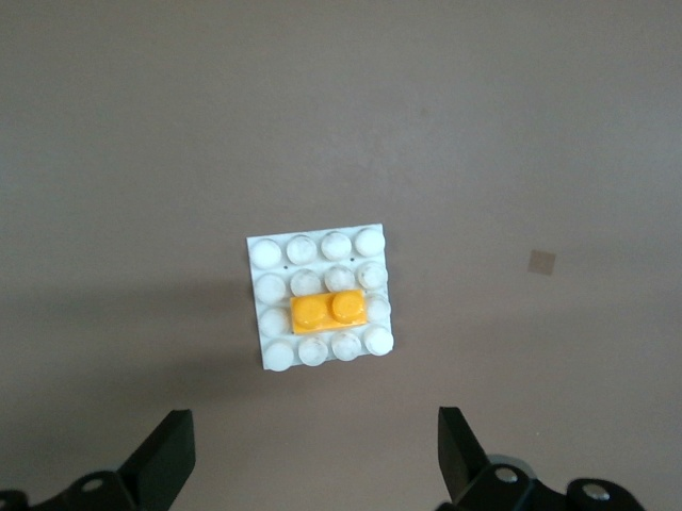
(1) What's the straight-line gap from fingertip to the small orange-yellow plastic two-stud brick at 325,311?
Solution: approx. 174 millimetres
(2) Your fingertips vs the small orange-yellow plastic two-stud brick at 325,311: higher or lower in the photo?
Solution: lower
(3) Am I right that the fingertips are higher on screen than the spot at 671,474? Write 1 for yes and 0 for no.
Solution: 1
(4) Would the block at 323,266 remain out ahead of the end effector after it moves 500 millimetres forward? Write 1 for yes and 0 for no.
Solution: 0
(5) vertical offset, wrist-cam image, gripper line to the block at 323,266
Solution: 36 millimetres up
